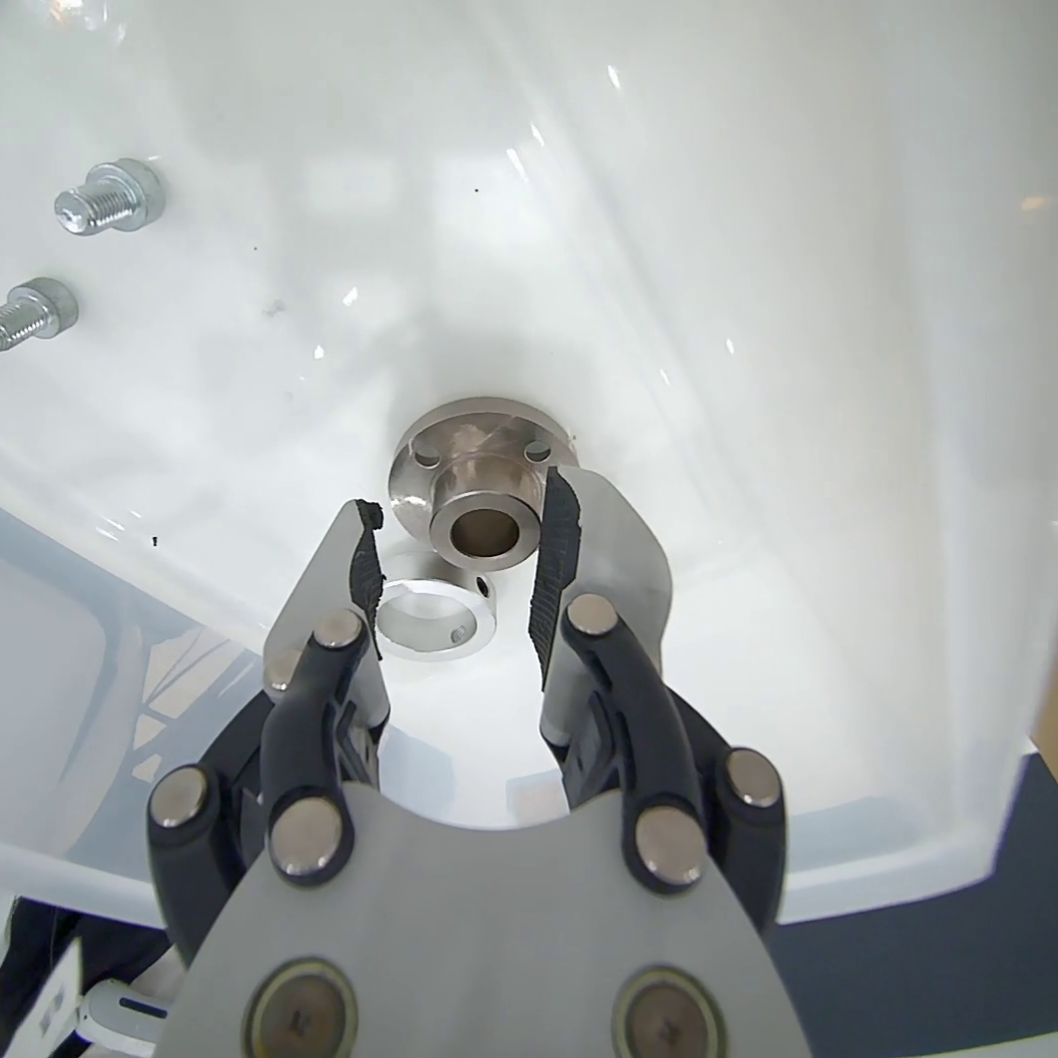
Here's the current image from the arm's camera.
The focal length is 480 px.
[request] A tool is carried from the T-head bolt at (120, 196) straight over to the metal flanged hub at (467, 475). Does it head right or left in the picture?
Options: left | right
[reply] right
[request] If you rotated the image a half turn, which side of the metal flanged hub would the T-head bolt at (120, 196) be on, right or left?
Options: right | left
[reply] right
